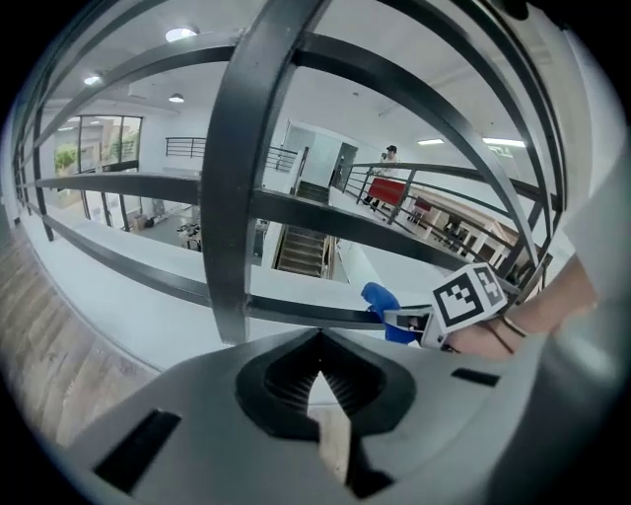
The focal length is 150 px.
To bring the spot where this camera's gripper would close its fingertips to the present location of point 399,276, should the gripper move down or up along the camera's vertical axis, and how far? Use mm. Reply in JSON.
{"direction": "down", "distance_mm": 184}

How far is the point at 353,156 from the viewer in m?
6.55

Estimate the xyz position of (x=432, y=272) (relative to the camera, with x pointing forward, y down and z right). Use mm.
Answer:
(1065, 165, 956)

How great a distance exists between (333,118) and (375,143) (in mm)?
1824

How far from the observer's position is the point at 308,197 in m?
5.10

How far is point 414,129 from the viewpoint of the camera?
3907 mm

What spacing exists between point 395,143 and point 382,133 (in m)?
0.69

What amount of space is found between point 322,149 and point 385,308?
7.83 meters

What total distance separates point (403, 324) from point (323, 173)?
7684mm

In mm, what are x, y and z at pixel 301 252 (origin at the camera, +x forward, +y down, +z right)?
(4201, -32, -489)

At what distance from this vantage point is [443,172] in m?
1.11

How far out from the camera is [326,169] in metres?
6.68

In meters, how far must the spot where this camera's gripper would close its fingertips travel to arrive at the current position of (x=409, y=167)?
2.20

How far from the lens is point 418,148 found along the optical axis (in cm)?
467.4

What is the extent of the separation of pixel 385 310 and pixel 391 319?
0.095ft

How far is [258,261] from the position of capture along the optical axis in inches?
178.74

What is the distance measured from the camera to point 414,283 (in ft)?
3.87

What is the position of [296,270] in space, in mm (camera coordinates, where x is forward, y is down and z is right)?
(3942, 475, -594)

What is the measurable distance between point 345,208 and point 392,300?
343.6cm

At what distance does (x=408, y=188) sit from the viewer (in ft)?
5.24
